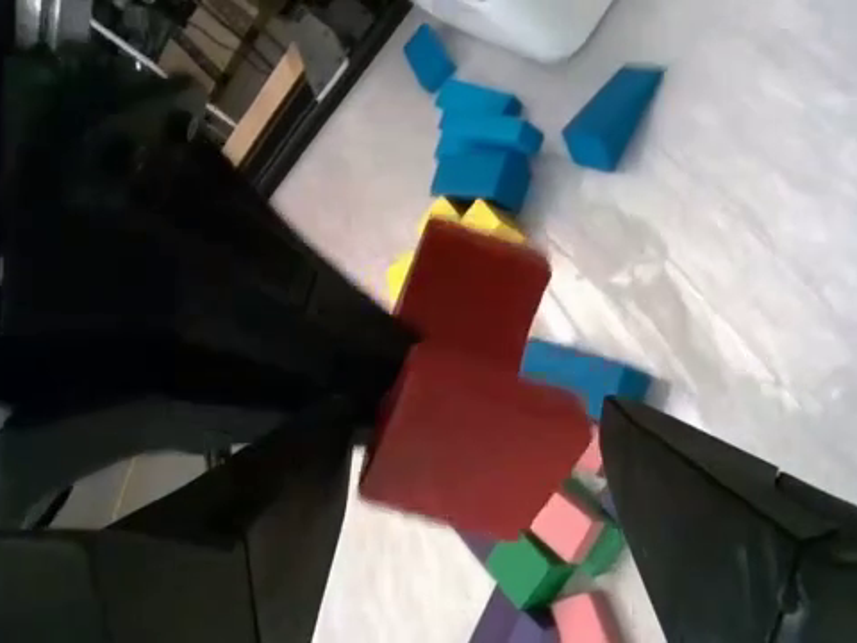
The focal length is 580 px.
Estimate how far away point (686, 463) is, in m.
0.077
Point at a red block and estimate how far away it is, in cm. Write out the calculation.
Pixel: (484, 431)
Endpoints: (384, 415), (563, 478)
Size in pixels = √((563 - 384)² + (478 - 415)²) = 190 px
True size ≈ 3.1 cm
Distance = focal length · true size / size in pixels = 580 · 3.1 / 190 = 9.5 cm
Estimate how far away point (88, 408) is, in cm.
9.8
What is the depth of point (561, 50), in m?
0.375
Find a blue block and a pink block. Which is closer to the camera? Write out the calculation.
Blue block: pixel (600, 131), depth ≈ 32.8 cm
Pink block: pixel (565, 527), depth ≈ 27.9 cm
Compare the depths: 27.9 < 32.8
Closer to the camera: pink block
